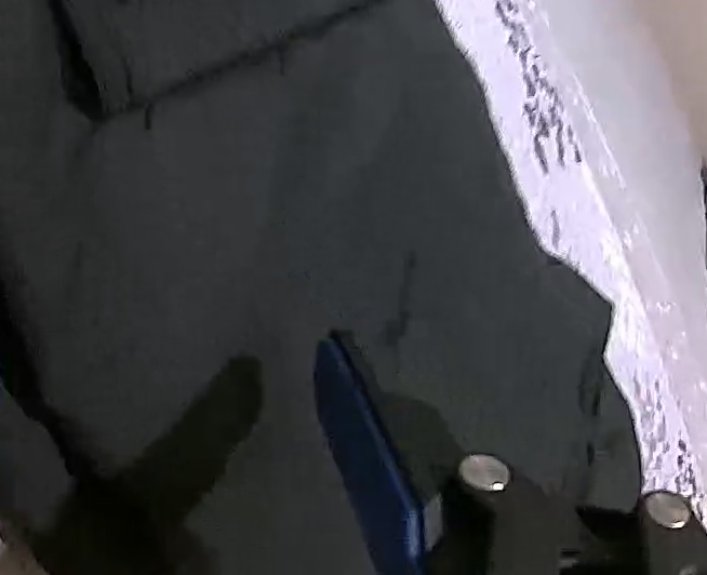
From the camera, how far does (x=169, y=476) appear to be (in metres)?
0.125

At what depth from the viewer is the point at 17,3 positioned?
4.18 inches

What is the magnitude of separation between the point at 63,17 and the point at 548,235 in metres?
0.380

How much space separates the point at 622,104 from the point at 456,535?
934mm

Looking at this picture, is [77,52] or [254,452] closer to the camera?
[77,52]

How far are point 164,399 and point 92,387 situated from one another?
0.58 inches

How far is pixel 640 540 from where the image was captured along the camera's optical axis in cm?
7.8

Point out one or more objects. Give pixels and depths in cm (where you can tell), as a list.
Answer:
- flapped pocket [207,13]
- dark pants [152,78]: 12.0 cm

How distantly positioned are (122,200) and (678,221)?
1.127 metres

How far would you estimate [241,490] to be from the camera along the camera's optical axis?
0.447 feet

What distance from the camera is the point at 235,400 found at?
13.4 centimetres

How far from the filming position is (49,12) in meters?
0.110

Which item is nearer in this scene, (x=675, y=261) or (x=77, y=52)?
(x=77, y=52)

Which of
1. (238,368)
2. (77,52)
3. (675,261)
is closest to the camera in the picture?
(77,52)

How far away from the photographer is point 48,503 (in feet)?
0.390

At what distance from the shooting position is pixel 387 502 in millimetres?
86

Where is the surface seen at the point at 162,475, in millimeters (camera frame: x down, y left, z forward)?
(38, 36, 125)

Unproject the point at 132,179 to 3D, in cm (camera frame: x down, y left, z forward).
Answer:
(-2.0, 4.1, 11.9)
